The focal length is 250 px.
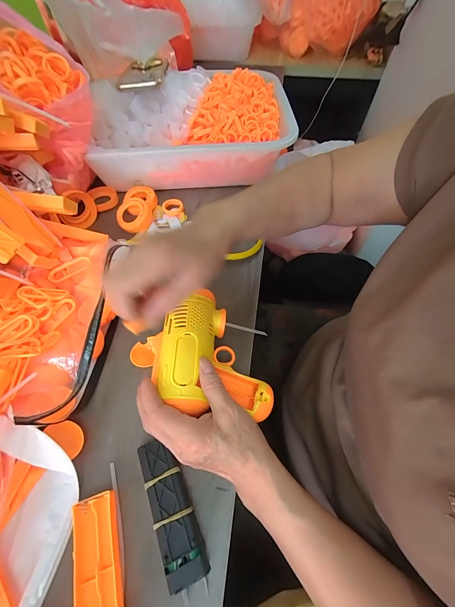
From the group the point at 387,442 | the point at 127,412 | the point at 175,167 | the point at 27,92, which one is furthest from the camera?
the point at 175,167

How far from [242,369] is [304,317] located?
0.700 feet

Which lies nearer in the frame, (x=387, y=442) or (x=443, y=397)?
(x=443, y=397)

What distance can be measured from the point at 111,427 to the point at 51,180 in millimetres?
344

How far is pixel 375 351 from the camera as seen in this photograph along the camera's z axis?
0.660ft

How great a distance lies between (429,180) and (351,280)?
17.42 inches

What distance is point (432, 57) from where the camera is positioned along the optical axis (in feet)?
2.241

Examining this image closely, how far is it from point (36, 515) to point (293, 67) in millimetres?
1113

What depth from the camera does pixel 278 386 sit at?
416 mm

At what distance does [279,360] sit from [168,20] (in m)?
0.642

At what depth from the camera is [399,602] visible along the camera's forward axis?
177 mm

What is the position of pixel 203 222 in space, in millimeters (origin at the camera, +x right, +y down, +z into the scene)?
(-20, -68, 216)

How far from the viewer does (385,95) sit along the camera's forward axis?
748 millimetres

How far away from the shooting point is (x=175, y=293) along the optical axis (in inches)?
8.17

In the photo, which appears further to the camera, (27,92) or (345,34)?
(345,34)

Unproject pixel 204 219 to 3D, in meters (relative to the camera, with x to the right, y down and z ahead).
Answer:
(-0.020, -0.071, 0.220)

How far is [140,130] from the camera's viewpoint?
17.82 inches

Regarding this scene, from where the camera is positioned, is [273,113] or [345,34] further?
[345,34]

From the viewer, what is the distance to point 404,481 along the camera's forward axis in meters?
0.163

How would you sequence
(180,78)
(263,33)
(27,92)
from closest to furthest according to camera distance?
(27,92) < (180,78) < (263,33)

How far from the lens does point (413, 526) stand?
0.156m

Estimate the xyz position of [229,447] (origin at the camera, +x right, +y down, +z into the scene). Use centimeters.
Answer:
(0.1, 11.9, 20.5)
